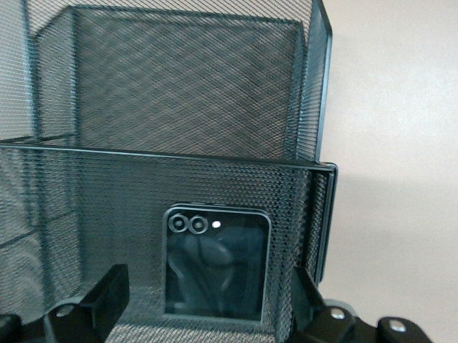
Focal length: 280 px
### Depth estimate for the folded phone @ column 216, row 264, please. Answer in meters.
0.188 meters.

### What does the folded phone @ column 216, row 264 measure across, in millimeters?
68 millimeters.

